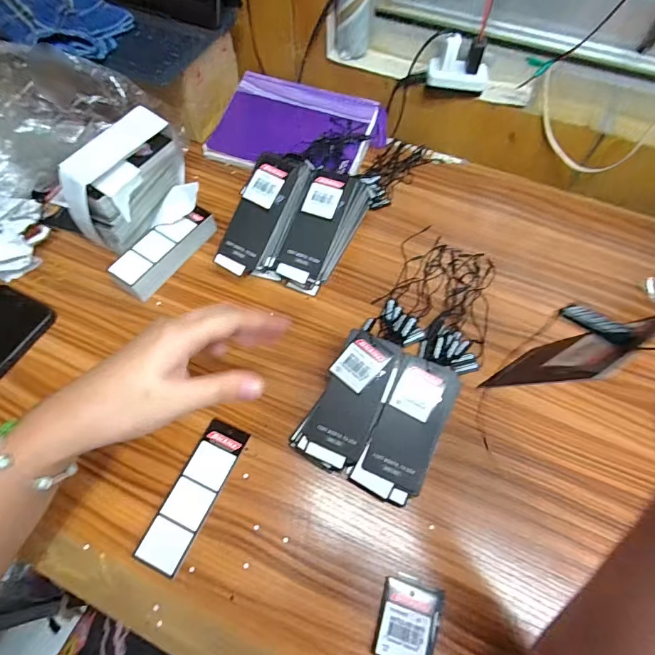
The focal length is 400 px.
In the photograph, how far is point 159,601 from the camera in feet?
1.000

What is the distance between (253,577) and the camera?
0.316 m

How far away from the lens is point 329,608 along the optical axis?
30.8cm

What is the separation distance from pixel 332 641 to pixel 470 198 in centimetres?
49.1

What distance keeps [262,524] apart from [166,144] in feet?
1.308

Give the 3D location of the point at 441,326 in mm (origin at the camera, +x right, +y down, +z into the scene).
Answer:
(118, -1, 418)

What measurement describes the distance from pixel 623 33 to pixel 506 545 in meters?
0.582

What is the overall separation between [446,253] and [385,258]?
71mm

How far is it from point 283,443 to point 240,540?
84mm

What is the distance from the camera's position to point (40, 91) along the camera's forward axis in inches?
18.16

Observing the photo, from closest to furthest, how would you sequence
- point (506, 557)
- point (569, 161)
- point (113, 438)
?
1. point (113, 438)
2. point (506, 557)
3. point (569, 161)

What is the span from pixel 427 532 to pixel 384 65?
570 millimetres

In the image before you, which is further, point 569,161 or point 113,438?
point 569,161

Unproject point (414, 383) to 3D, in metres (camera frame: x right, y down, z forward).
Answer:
(0.077, 0.050, 0.358)

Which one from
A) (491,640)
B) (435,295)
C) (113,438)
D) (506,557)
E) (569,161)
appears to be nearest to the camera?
(113,438)

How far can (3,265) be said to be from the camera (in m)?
0.422

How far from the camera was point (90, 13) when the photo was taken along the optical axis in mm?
482

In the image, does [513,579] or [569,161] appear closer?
[513,579]

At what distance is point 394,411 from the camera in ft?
1.152

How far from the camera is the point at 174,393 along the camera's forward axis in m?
0.239

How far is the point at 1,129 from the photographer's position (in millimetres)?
449

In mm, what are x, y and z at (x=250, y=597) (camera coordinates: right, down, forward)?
(-60, 208, 310)

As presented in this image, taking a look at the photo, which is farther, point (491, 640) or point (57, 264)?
point (57, 264)
